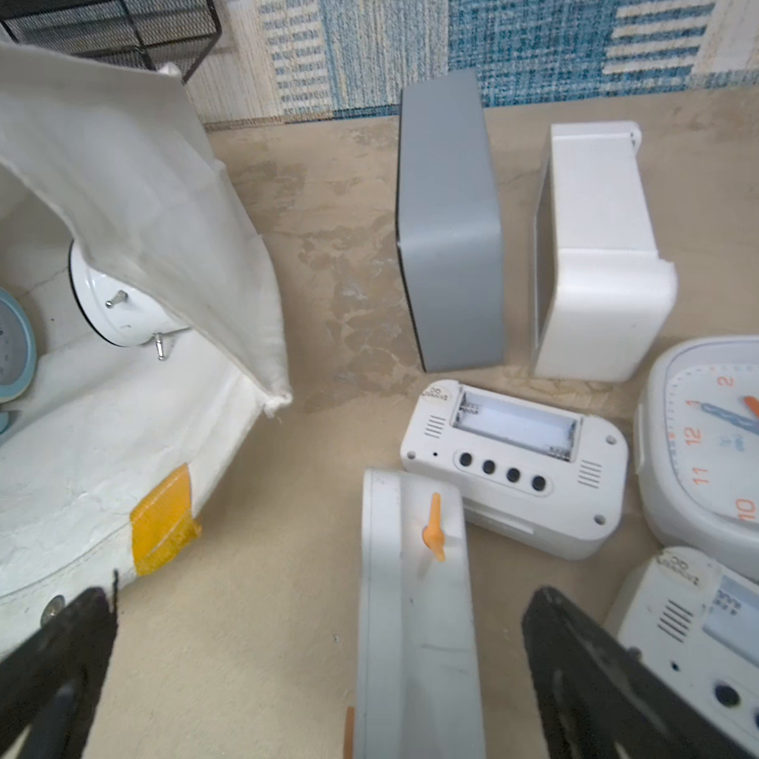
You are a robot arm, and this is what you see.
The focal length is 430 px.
How far do the fingertips need to slide left or right to match up with the white box-shaped alarm clock at pixel column 603, row 288?
A: 120 millimeters to the left
B: 120 millimeters to the right
B: 120 millimeters to the right
Distance from the jaw tips to the white box-shaped alarm clock at pixel column 603, row 288 along the approach axis?
A: 118 millimeters
B: 226 millimeters
C: 431 millimeters
A: 118 millimeters
up or down in the picture so the gripper points at the white box-shaped alarm clock at pixel column 603, row 288
A: up
B: down
A: up
